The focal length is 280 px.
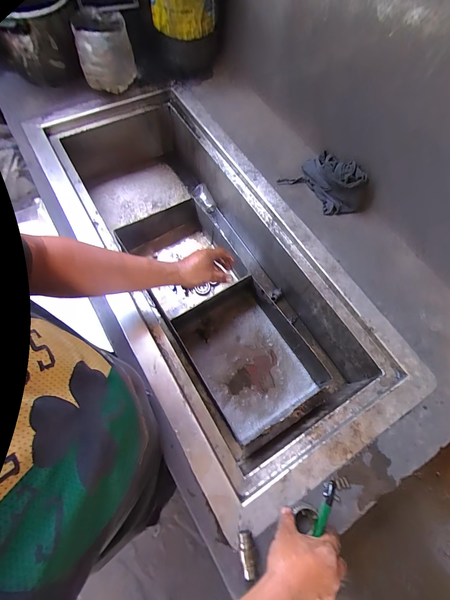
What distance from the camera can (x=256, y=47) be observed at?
2.643 feet

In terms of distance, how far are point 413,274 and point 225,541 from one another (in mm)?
707

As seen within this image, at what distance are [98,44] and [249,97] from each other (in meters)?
0.47

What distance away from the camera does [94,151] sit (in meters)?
0.96

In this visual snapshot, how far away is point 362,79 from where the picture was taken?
0.73 meters

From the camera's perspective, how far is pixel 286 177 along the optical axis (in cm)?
83.1

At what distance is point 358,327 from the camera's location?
0.68m

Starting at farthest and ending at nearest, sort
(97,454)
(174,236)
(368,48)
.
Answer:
(174,236) → (368,48) → (97,454)

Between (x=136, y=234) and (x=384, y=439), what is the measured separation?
2.793 ft

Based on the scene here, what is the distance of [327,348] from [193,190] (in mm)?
708

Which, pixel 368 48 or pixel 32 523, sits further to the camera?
pixel 368 48

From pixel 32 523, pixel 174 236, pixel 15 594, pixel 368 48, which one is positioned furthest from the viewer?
pixel 174 236

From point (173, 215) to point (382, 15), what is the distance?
0.65 meters

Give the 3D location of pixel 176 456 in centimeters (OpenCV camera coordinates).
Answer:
(-9.1, 29.3, 53.0)

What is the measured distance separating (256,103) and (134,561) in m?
1.79

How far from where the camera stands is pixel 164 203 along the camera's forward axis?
1031 mm

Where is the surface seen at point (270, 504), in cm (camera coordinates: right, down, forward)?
(8.2, 36.6, 50.7)

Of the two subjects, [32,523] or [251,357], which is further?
[251,357]

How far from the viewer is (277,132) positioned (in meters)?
0.90

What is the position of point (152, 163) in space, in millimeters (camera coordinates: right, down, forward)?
(-288, -542, 1133)

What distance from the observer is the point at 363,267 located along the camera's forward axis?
71.7 cm

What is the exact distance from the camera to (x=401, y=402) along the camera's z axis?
23.28 inches

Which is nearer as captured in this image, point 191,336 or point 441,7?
point 441,7
